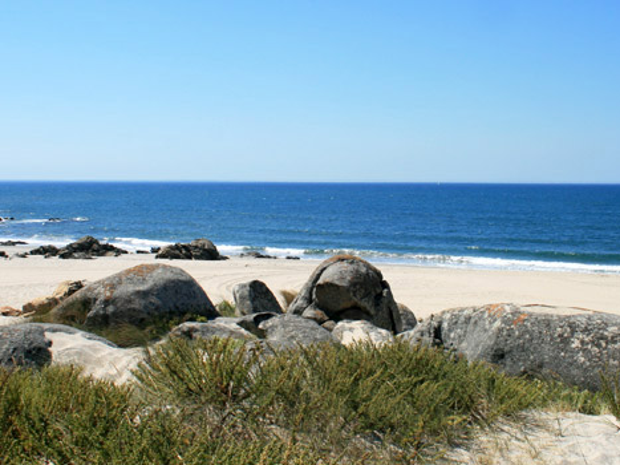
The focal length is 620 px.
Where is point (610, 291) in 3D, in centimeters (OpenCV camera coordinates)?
(1097, 216, 2161)

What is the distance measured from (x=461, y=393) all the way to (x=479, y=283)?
19388 mm

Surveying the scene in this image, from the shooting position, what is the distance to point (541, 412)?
16.1ft

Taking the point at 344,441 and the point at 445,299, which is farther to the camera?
the point at 445,299

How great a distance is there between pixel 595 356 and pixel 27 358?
587 cm

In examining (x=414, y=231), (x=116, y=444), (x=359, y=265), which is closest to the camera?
(x=116, y=444)

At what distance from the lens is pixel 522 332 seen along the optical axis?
6.51 metres

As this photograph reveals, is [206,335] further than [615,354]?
Yes

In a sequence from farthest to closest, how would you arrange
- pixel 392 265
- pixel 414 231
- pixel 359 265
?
1. pixel 414 231
2. pixel 392 265
3. pixel 359 265

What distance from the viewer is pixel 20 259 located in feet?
95.7

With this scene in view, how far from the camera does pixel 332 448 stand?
3.95 metres

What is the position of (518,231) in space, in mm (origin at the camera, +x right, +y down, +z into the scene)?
(18288, -52, 52490)

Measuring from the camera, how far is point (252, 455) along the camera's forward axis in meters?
3.41

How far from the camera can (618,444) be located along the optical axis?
4.33m

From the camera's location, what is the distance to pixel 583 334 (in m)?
6.21

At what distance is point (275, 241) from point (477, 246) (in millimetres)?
15161

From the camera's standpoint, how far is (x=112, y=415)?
3814 millimetres

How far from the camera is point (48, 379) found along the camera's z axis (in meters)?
4.74

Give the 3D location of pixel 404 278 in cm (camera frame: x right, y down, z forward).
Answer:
(380, 183, 2436)

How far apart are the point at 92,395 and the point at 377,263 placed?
29.5 m

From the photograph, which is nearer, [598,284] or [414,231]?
[598,284]

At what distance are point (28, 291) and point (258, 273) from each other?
30.8 ft

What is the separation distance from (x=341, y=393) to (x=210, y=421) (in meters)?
0.96
